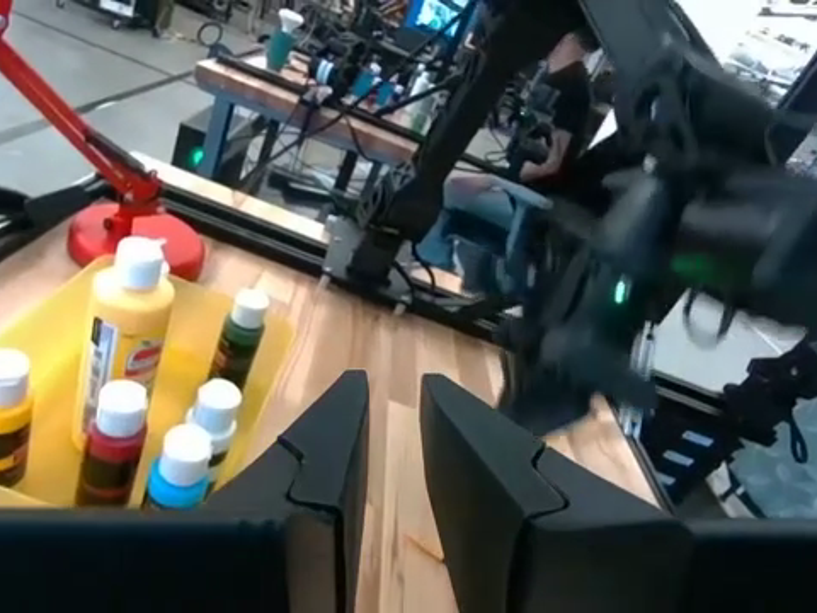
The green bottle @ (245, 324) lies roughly 352 mm from the fingertips.
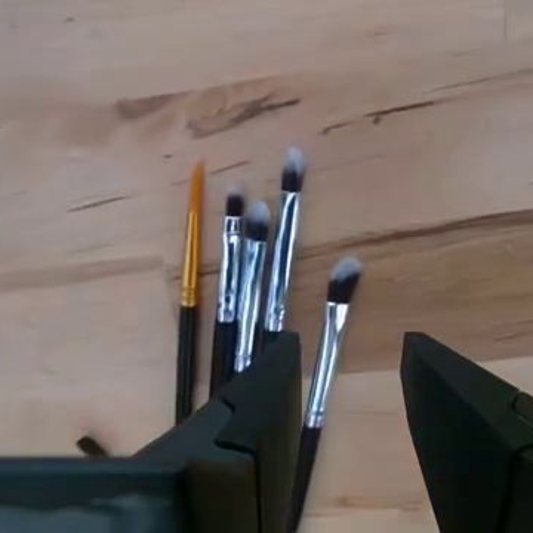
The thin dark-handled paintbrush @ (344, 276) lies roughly 32 mm from the fingertips.
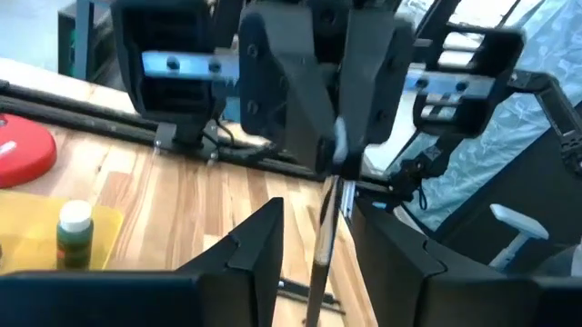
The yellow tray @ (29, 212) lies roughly 410 mm from the fingertips.
